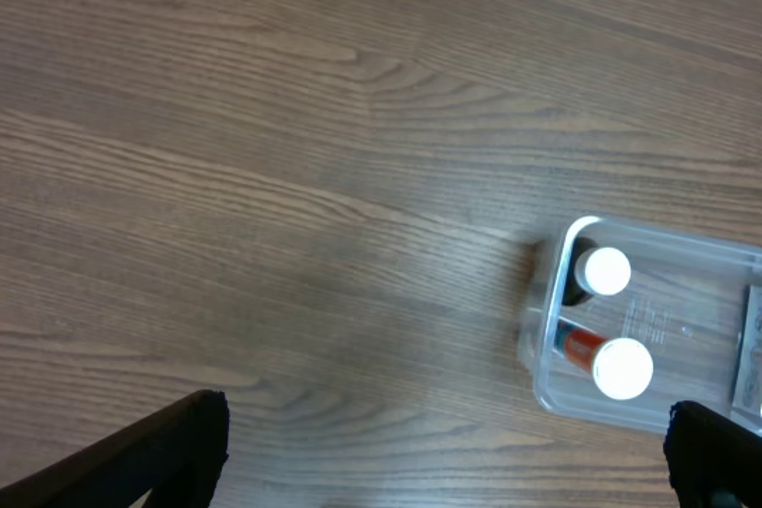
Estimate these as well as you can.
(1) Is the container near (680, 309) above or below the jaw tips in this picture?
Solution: above
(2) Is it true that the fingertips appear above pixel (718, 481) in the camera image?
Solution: yes
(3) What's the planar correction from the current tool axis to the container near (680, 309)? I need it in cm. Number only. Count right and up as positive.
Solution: 21.0, -15.2
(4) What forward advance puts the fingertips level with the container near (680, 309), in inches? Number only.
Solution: 10.8
